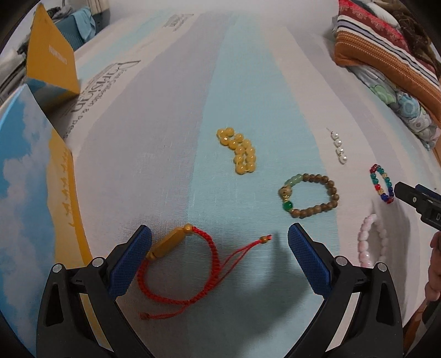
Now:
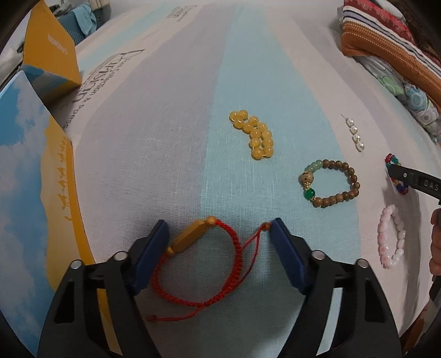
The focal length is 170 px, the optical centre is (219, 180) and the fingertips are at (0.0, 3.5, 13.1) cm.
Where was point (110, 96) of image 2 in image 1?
[108, 109]
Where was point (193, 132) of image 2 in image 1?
[182, 148]
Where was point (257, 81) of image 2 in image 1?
[246, 96]
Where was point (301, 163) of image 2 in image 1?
[281, 178]
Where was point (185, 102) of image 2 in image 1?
[176, 118]
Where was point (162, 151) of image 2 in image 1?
[154, 165]
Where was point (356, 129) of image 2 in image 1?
[340, 142]
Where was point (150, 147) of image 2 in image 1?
[144, 161]
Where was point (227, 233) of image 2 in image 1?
[205, 239]
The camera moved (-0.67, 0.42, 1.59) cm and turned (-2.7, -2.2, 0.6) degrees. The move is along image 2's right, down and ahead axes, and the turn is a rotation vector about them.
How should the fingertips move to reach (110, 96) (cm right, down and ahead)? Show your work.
Same point in image 1: (108, 109)
Lens distortion: too large to triangulate
Estimated depth ≈ 18.0 cm
Right of the camera ≈ -15.1 cm
Down from the camera ≈ -11.8 cm
From the fingertips = (right, down, depth) - fingertips = (-15.1, -11.8, 18.0) - (0.0, 3.5, 13.1) = (-15.1, -15.3, 4.9) cm
Between the fingers? no
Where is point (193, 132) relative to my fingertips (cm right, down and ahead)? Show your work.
Same point in image 1: (182, 148)
Lens distortion: small
With the camera's turn undone = (182, 148) rotated by (2.7, 2.2, -0.6) degrees = (188, 140)
Parallax in y = 140 - 132 = 8 px, too small to triangulate
Estimated depth ≈ 15.0 cm
Right of the camera ≈ -2.4 cm
Down from the camera ≈ -4.4 cm
From the fingertips = (right, down, depth) - fingertips = (-2.4, -4.4, 15.0) - (0.0, 3.5, 13.1) = (-2.4, -7.9, 1.9) cm
Between the fingers? no
